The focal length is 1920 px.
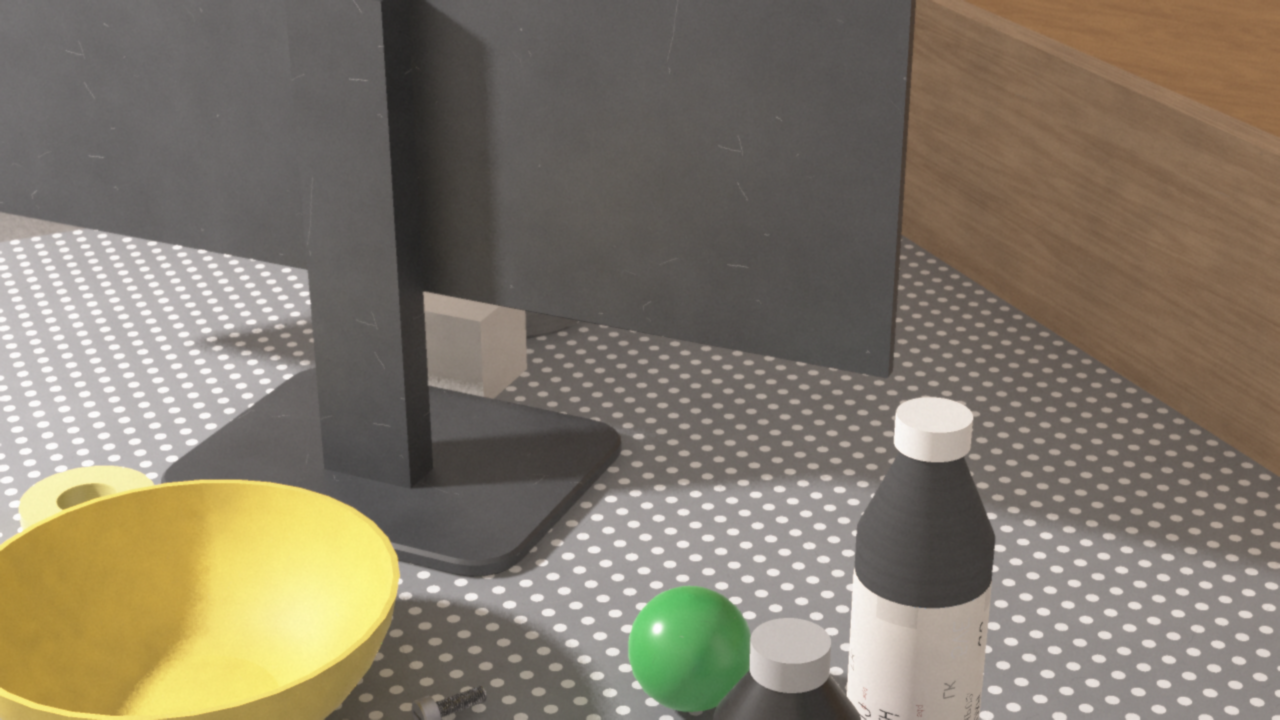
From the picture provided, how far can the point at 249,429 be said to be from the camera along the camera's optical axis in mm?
1108

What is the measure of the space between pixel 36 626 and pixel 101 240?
1.819 ft

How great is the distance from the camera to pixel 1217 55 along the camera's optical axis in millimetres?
3760

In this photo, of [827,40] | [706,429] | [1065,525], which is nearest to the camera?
[827,40]

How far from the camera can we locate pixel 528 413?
112.5cm

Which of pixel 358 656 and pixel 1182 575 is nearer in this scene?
pixel 358 656

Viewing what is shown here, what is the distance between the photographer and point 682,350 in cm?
122.4

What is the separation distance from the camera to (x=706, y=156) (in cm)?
91.9

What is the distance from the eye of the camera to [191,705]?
87.9 cm

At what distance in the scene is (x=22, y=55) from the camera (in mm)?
1069

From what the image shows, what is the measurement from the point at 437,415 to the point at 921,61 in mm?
445

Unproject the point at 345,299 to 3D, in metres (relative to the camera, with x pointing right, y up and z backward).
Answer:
(-0.155, 0.032, -1.011)

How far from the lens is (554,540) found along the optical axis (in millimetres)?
1016

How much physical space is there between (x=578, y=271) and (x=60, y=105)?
12.70 inches

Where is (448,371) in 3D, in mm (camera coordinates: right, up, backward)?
(-115, -7, -1154)

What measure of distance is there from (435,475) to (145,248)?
424 mm

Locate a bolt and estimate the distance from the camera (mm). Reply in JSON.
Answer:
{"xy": [447, 705], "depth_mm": 869}

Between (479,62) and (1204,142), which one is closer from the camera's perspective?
(479,62)

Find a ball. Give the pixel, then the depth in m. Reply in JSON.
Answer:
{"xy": [689, 648], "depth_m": 0.849}
